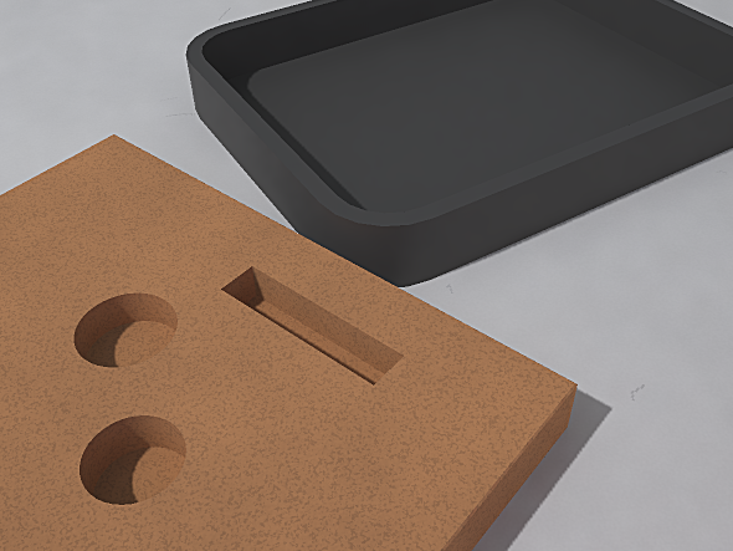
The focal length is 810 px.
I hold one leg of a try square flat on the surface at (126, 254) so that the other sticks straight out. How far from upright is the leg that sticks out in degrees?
0
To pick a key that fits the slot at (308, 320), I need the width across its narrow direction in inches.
0.5
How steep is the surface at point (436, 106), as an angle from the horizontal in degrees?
0
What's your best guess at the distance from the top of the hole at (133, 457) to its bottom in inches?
0.5
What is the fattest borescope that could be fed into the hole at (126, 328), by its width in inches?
1.1
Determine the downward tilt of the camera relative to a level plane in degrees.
43
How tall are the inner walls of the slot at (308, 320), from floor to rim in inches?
0.5
